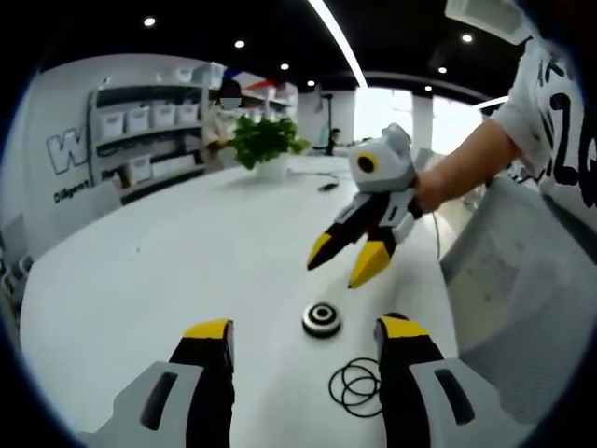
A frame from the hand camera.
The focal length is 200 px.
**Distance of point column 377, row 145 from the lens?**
0.205 metres

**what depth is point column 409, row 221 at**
0.193 metres

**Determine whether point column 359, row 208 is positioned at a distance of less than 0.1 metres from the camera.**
No

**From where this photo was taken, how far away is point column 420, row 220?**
0.462 metres

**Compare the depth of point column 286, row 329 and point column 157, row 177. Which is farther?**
Point column 157, row 177

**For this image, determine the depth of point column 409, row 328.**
0.085 metres

